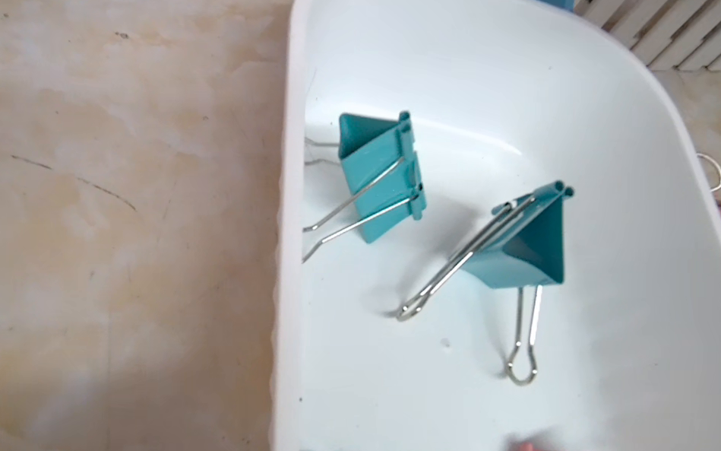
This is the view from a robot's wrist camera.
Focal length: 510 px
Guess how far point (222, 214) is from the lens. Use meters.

0.202m

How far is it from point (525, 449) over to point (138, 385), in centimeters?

14.0cm

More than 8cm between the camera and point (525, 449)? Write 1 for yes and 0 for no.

1

